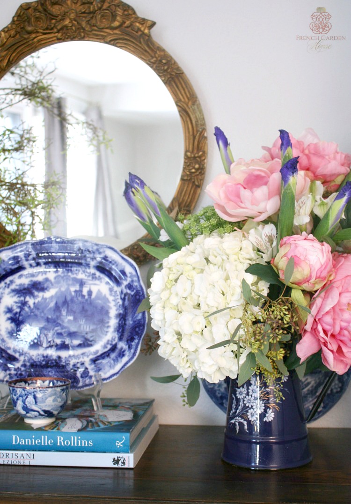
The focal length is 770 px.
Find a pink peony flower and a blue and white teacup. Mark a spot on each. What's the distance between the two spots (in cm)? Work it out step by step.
Pink peony flower: at (247, 190), depth ≈ 104.2 cm
Blue and white teacup: at (39, 397), depth ≈ 112.9 cm
Offset across the image ≈ 42.0 cm
Depth offset = 112.9 − 104.2 = 8.7 cm
Distance = √(offset across the image² + depth offset²) = √(42.0² + 8.7²) = 42.9 cm
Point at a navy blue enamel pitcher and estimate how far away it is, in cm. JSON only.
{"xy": [266, 426], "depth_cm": 109.4}
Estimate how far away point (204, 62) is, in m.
1.38
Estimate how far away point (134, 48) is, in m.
1.36
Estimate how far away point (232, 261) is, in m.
1.03
